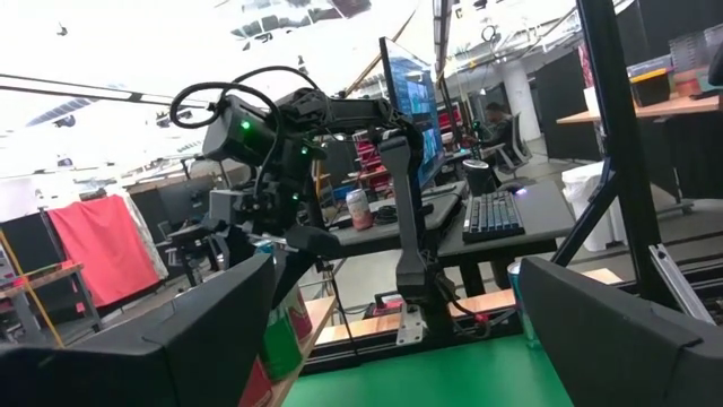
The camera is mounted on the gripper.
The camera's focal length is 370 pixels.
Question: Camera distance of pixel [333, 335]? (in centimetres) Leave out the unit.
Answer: 79.1

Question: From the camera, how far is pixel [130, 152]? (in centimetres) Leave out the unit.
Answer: 462.0

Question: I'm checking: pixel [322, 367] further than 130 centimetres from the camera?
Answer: no

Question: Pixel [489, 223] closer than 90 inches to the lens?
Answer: yes

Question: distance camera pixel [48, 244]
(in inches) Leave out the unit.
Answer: 148.4

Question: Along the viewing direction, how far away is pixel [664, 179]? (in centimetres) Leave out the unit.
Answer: 302.5

